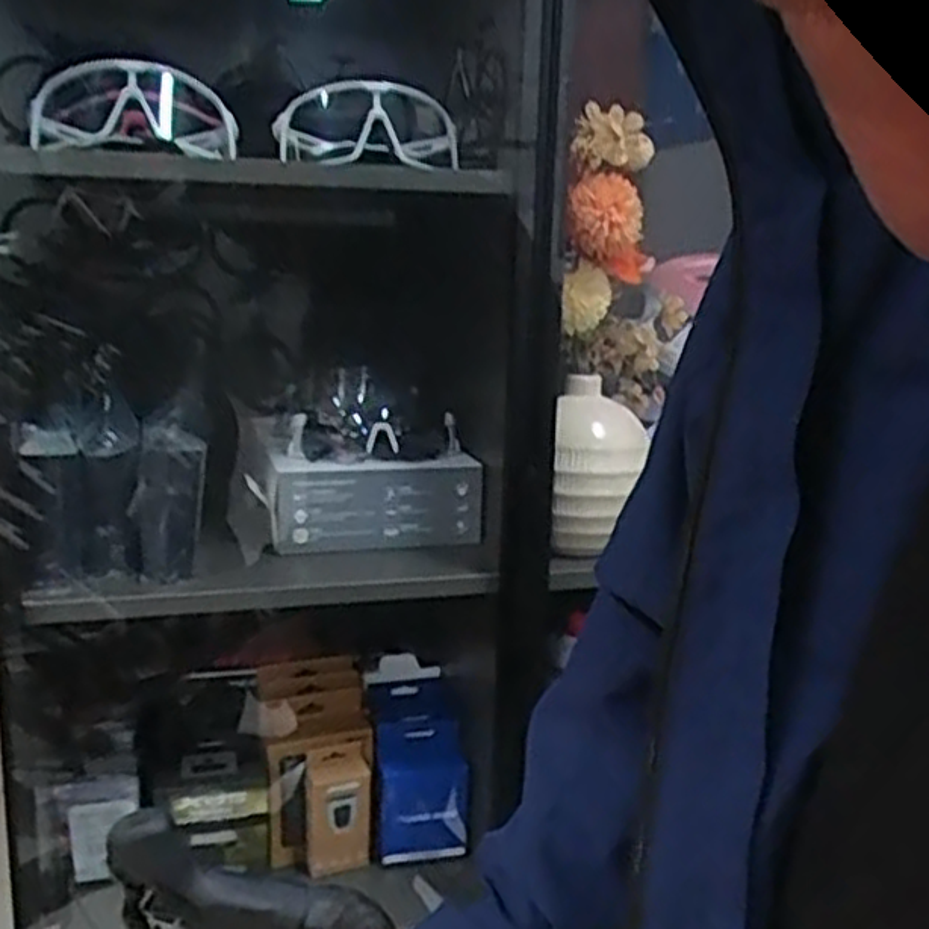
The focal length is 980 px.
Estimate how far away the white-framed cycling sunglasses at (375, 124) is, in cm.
78.2
